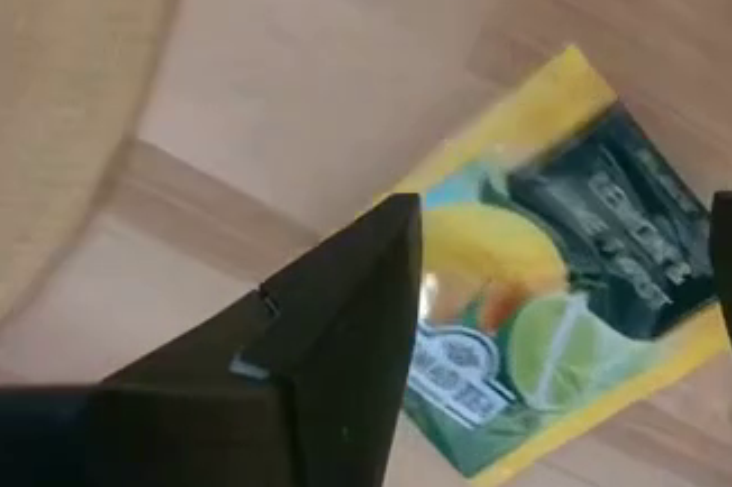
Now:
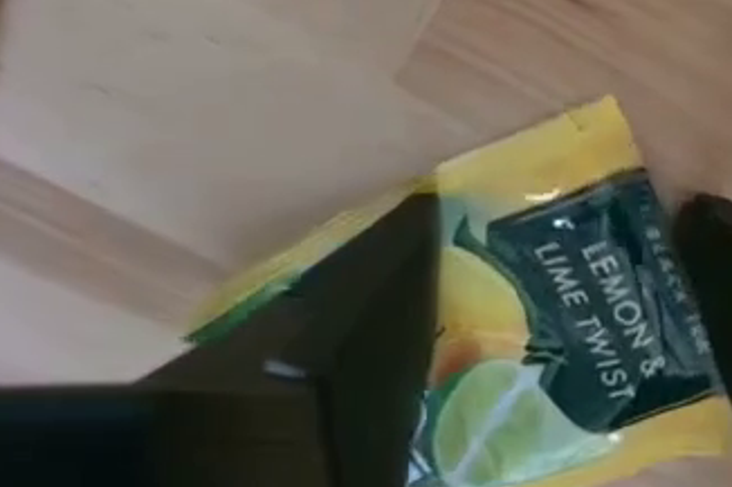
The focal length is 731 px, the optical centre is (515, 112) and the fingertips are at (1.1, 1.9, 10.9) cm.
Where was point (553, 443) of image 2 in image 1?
[615, 355]
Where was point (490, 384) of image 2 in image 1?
[545, 317]
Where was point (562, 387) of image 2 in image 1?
[608, 307]
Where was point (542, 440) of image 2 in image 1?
[604, 355]
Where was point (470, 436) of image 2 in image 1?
[541, 362]
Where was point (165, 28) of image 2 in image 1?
[290, 28]
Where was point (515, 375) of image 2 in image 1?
[565, 305]
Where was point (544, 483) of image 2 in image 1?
[619, 390]
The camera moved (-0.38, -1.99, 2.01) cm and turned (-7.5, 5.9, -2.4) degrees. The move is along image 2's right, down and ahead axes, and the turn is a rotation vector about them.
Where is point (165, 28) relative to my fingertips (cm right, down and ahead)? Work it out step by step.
Same point in image 1: (290, 28)
Lens distortion: small
Without the rotation = (290, 28) rotated by (7.5, -5.9, 2.4) degrees = (204, -88)
Parallax in y = -88 - 28 = -116 px
Pixels from centre = -88 - 112 = -200 px
Depth = (focal length * move down - pixels from centre * move ahead) / parallax = (731 * (-1.99) - (-200) * 2.01) / (-116) = (-1454.69 - (-402)) / (-116) = -1052.69 / (-116) = 9.1 cm
Right of the camera = (x - centre x) * depth / focal length = (165 - 515) * 9.1 / 731 = -4.4 cm
Down from the camera = (y - centre y) * depth / focal length = (28 - 112) * 9.1 / 731 = -1.0 cm
From the fingertips = (right, down, depth) - fingertips = (-4.4, -1.0, 9.1) - (1.1, 1.9, 10.9) = (-5.5, -2.9, -1.8) cm
Between the fingers? no
